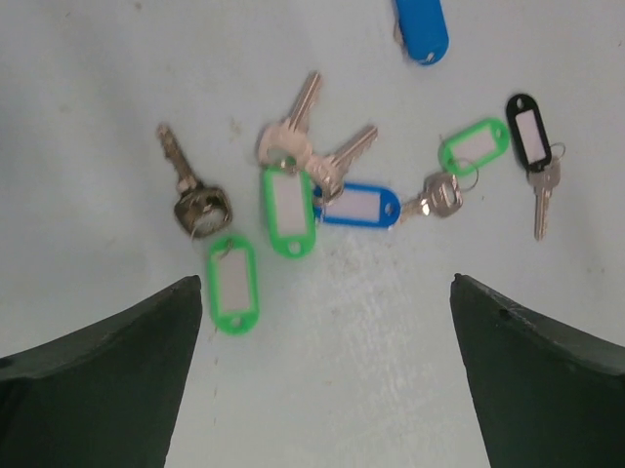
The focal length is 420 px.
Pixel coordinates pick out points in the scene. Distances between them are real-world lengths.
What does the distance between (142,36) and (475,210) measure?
19.1 cm

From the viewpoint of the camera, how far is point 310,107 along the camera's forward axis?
0.207m

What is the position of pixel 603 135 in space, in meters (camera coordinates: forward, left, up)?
(0.264, -0.190, 0.065)

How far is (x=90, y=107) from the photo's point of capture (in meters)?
0.181

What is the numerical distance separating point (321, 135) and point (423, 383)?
0.495ft

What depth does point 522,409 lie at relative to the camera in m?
0.093

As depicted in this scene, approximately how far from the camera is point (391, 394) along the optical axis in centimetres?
23.3

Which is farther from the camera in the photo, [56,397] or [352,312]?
[352,312]

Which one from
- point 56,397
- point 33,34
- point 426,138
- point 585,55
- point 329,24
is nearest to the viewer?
point 56,397

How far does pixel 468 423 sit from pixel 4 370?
9.77 inches

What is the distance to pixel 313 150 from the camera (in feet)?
0.688

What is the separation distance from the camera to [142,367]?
10.3 centimetres

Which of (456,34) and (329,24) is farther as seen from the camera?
(456,34)

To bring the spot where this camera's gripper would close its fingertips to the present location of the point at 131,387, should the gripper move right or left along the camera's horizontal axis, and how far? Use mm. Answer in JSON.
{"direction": "left", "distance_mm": 47}

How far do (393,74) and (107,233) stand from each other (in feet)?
0.523

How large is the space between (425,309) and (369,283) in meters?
0.039

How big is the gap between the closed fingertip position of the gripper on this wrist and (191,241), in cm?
7.9

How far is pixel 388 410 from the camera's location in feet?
0.766

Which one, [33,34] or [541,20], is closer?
[33,34]

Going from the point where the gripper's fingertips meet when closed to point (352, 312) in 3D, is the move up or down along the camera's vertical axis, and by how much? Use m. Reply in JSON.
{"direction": "down", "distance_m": 0.022}

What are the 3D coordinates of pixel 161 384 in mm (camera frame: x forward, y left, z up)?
(115, 41, -41)

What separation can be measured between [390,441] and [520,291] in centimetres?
12.0

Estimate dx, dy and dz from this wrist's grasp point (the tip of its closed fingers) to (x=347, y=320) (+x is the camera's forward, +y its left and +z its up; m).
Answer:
(0.073, -0.013, -0.026)

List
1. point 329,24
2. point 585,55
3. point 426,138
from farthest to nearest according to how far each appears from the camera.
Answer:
1. point 585,55
2. point 426,138
3. point 329,24

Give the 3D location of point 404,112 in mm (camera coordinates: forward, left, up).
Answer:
(223, -50, 65)

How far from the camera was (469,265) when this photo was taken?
242 millimetres

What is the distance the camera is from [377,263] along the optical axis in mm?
225
